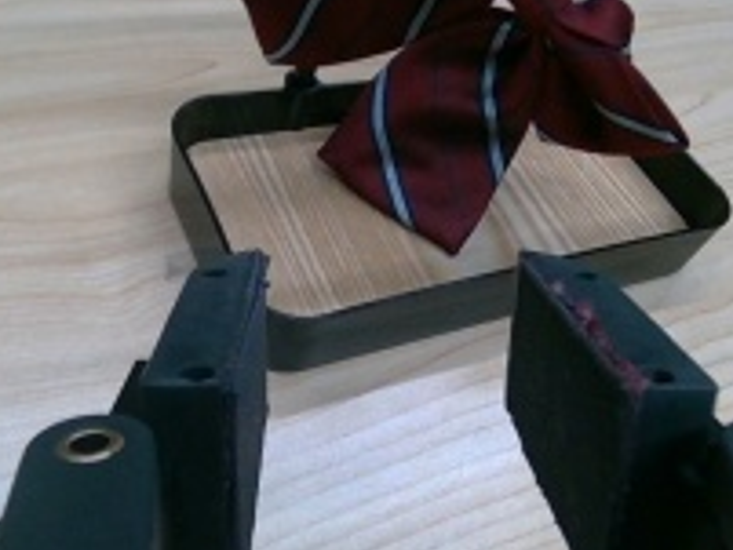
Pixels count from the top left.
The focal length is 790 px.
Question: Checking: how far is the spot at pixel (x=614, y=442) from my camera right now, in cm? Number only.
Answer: 7.8

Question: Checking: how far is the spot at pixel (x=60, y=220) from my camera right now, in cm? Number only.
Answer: 25.9

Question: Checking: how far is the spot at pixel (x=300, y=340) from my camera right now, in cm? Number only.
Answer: 23.1

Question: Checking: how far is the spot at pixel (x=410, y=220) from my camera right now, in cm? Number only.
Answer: 28.1

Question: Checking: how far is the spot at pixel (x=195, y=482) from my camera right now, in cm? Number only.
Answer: 7.6

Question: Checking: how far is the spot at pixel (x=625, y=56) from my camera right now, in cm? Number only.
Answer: 24.1

